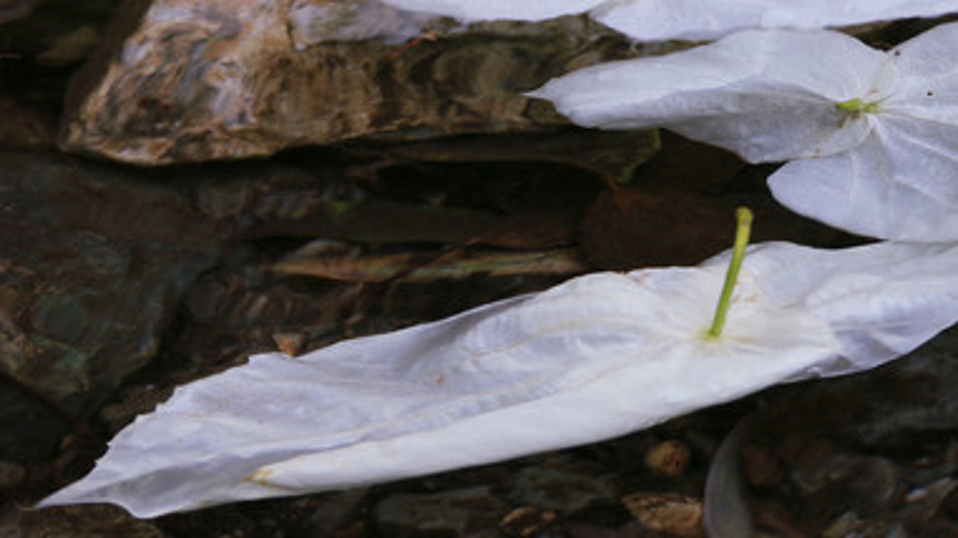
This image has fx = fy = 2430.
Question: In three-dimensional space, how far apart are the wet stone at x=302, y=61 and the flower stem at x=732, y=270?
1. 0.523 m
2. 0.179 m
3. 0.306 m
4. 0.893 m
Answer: 2

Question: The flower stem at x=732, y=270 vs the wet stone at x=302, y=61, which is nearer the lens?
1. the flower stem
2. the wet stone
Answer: 1

